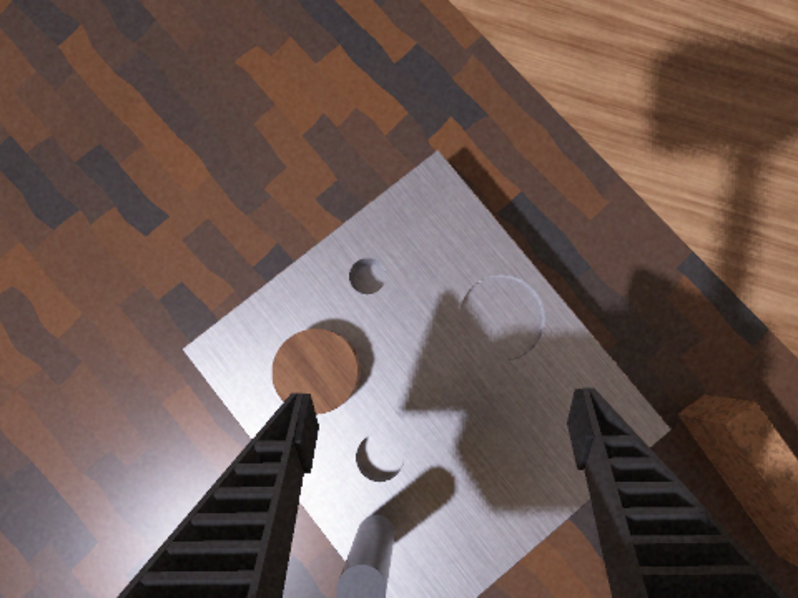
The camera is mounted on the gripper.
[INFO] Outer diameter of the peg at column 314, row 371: 3.3 cm
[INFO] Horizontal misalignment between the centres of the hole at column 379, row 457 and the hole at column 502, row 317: 7.6 cm
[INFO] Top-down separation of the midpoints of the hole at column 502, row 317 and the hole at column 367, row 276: 5.9 cm
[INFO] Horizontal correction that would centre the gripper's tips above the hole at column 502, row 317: 4.0 cm
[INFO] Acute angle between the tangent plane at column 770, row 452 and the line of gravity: 90 deg
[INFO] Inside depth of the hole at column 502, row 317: 0.6 cm
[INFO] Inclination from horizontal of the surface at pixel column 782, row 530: 90 deg
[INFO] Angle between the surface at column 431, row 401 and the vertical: 90 deg
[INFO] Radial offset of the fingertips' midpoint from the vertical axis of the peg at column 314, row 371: 4.8 cm
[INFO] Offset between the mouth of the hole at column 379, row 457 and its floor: 0.8 cm
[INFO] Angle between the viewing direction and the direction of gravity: 6 deg
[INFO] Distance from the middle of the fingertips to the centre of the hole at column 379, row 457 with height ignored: 3.6 cm
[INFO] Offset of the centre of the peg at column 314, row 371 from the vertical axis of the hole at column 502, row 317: 7.8 cm
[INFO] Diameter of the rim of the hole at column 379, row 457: 2.0 cm
